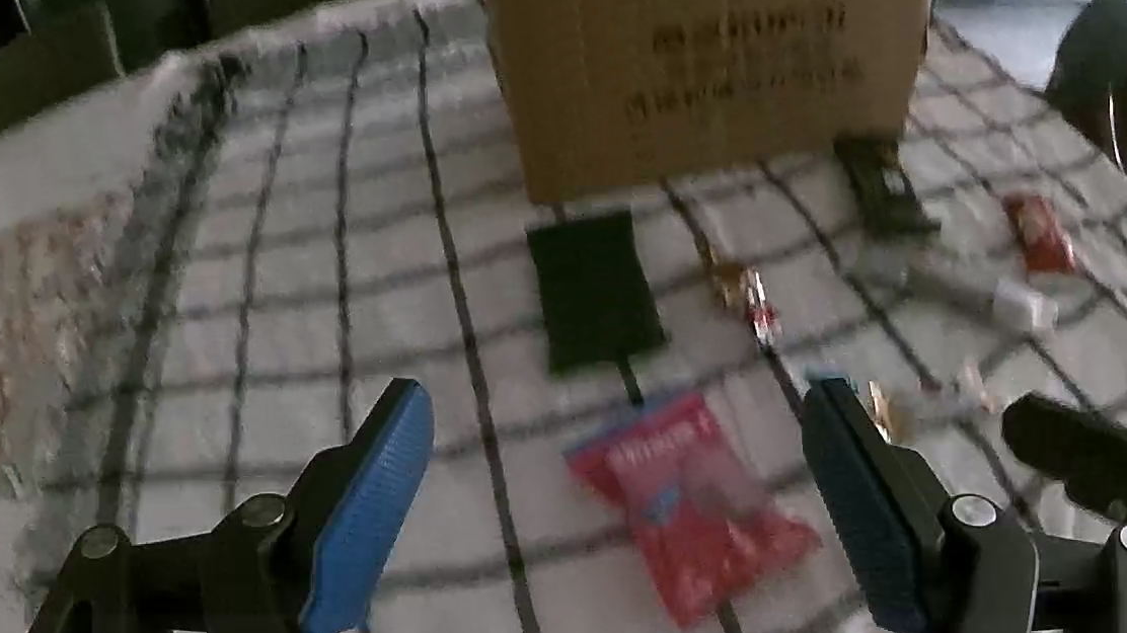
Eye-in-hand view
Of the open cardboard box near 706,24 and the dark green packet near 592,288, the narrower object in reality is the dark green packet.
the pink packet near 691,500 is the destination; in depth from the camera, the dark green packet near 592,288 goes closer
versus the open cardboard box near 706,24, the pink packet near 691,500 in camera depth: closer
